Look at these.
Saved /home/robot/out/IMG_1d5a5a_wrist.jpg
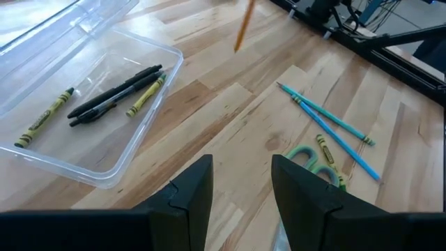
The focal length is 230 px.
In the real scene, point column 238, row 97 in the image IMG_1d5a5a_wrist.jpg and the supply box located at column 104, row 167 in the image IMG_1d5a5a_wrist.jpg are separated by 8.3 inches, point to point.
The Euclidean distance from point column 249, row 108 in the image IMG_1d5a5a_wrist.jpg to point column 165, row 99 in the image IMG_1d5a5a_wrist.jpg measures 4.9 inches.
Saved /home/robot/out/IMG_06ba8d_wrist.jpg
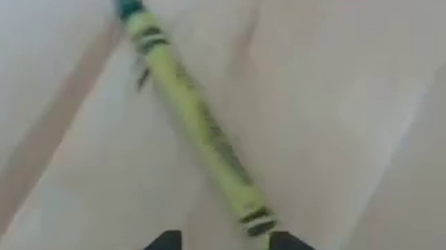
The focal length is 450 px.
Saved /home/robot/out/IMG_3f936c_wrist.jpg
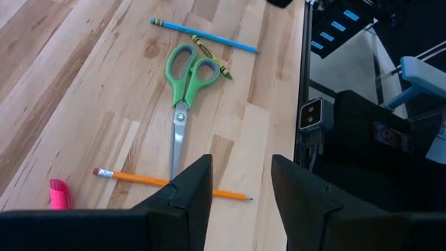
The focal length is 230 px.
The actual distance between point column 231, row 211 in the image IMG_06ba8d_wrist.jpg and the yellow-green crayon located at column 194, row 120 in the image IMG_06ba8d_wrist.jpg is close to 1.1 inches.
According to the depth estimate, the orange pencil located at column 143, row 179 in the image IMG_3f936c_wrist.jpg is 9.9 inches from the camera.
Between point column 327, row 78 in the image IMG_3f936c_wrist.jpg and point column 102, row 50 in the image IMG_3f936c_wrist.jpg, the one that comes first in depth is point column 102, row 50 in the image IMG_3f936c_wrist.jpg.
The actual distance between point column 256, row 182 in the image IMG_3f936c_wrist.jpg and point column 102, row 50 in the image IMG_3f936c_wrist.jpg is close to 10.5 inches.
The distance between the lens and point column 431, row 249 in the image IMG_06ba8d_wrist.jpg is 5.0 inches.
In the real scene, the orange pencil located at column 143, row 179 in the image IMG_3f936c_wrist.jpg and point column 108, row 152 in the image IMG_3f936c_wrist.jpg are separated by 2.0 inches, point to point.
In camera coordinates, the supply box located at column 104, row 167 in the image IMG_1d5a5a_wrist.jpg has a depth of 9.4 inches.
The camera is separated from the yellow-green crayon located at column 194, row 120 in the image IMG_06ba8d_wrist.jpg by 5.2 inches.
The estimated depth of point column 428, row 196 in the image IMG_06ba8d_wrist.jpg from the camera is 5.2 inches.
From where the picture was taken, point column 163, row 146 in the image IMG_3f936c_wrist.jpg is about 11.0 inches away.
